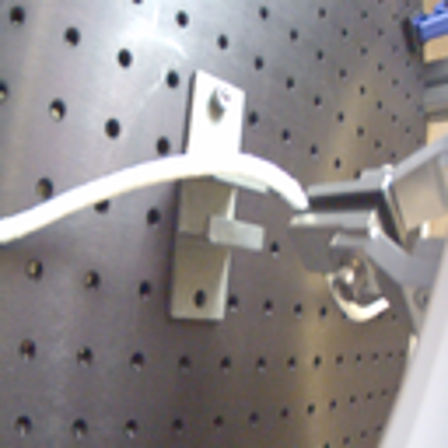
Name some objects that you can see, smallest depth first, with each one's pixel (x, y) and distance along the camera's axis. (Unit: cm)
1. metal bracket: [208, 229], 14.8 cm
2. metal pegboard: [92, 355], 15.0 cm
3. blue plastic part: [432, 26], 29.8 cm

